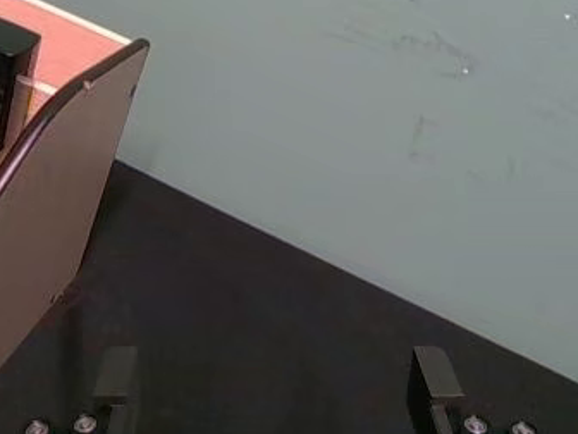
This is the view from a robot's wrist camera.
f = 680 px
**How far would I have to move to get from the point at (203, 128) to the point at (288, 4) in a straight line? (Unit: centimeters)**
roughly 10.5 cm

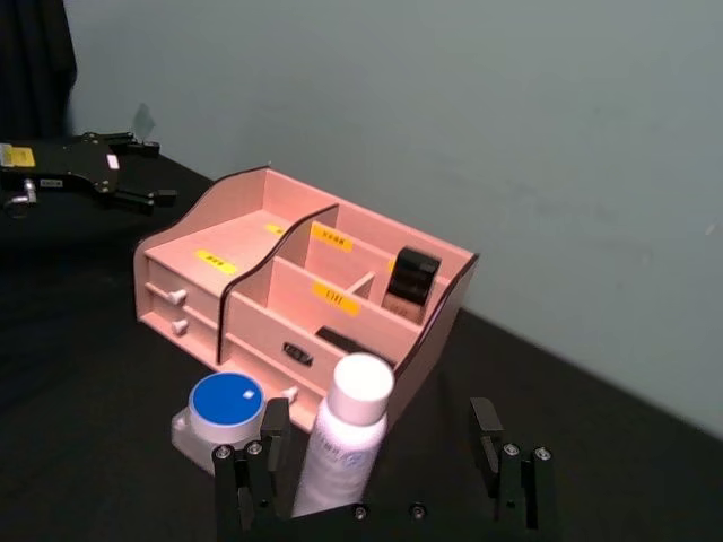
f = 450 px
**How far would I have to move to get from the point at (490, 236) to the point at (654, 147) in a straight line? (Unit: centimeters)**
roughly 20.2 cm

